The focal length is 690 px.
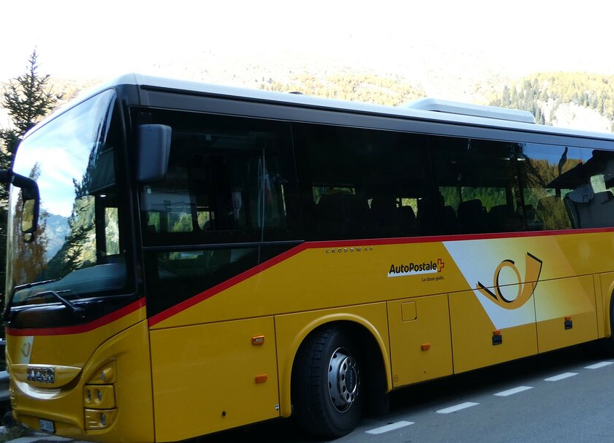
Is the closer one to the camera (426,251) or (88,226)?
(88,226)

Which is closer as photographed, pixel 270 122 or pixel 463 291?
pixel 270 122

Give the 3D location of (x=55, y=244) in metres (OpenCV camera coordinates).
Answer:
(-1.99, 0.18, 5.66)

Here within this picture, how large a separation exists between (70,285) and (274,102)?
2.32 metres

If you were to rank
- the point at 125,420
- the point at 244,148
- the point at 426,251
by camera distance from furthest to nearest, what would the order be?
the point at 426,251
the point at 244,148
the point at 125,420

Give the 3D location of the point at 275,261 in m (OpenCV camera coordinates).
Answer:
(-0.27, 0.34, 5.99)

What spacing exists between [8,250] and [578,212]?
7.02 metres

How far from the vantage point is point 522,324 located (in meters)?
8.18

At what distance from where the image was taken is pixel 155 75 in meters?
5.62

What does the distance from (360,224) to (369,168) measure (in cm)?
59

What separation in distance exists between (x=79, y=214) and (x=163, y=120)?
0.97 metres

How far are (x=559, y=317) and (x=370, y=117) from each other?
152 inches

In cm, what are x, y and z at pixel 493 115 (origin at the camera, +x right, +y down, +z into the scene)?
(238, -135, 874)

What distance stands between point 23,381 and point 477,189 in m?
5.08

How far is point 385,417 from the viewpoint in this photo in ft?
23.2

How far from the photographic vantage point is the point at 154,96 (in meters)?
5.50

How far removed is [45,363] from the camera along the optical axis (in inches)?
218

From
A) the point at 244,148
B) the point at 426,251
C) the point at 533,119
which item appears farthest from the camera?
the point at 533,119

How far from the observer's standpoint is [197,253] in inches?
217

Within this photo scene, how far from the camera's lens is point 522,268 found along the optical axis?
326 inches

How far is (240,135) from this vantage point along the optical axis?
595cm

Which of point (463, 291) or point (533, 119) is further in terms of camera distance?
point (533, 119)

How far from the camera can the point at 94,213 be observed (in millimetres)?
5356
